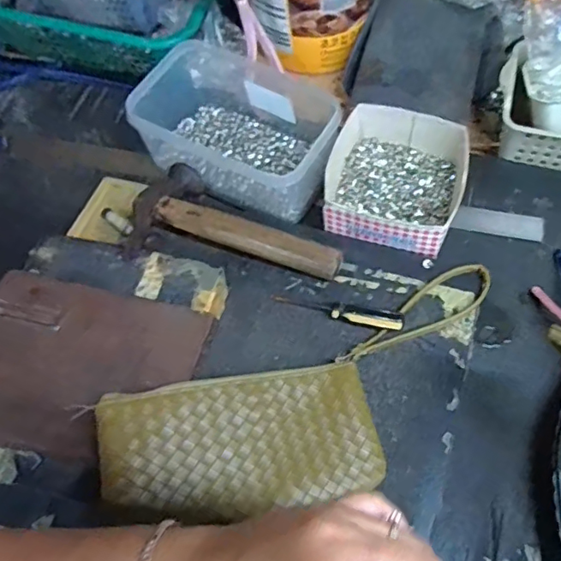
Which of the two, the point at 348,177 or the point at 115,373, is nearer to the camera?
the point at 115,373

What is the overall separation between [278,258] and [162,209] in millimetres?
115

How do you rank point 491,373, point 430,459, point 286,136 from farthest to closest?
point 286,136 → point 491,373 → point 430,459

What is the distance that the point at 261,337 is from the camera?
0.501 meters

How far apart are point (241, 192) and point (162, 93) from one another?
0.133m

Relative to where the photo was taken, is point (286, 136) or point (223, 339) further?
point (286, 136)

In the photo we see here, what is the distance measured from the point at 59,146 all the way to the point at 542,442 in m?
0.599

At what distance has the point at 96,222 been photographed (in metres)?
0.579

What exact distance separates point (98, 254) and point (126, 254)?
23mm

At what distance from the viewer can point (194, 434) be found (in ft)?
1.321

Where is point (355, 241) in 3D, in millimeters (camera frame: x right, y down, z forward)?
(79, -37, 543)

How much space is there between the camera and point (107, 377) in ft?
1.418

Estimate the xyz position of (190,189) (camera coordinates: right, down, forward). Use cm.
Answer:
(-8.6, -9.0, 58.8)

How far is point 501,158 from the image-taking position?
60.4cm

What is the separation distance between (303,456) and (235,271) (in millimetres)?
203

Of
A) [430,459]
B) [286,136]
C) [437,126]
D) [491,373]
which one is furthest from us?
[286,136]

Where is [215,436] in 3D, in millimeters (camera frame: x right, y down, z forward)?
(-46, 119, 406)

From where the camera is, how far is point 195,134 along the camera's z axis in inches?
25.58

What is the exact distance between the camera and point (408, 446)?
43.2cm

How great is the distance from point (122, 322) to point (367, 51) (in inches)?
17.81

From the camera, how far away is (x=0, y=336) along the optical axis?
46.2 cm

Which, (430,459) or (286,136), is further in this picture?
(286,136)

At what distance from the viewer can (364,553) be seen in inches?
7.03
